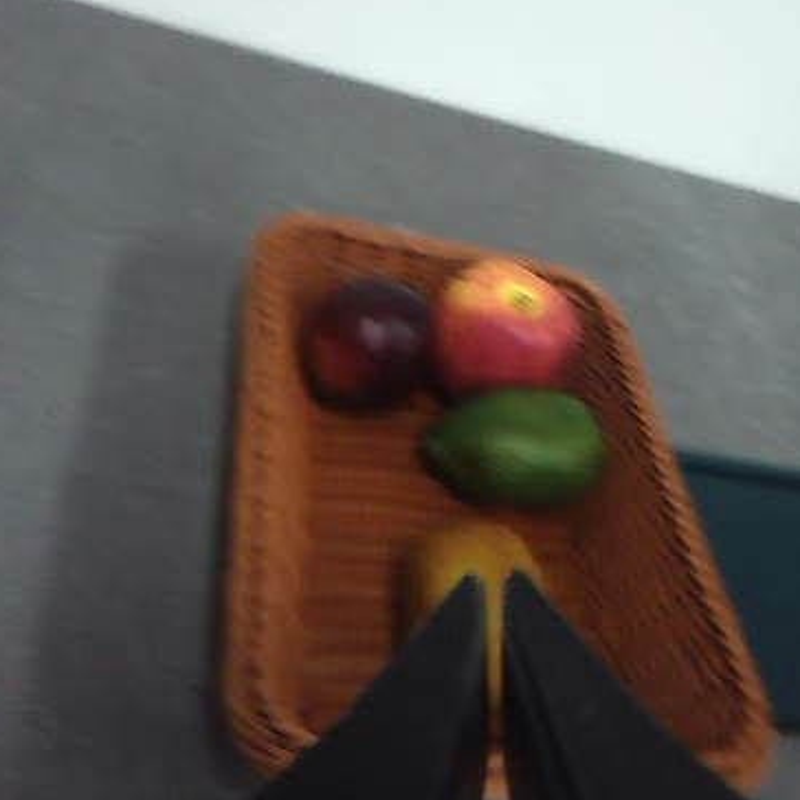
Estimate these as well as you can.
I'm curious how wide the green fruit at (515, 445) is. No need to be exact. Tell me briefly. roughly 2 in
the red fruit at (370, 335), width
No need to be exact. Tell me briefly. Something like 2 in.
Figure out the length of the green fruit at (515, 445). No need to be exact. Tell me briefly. 3 in or so.
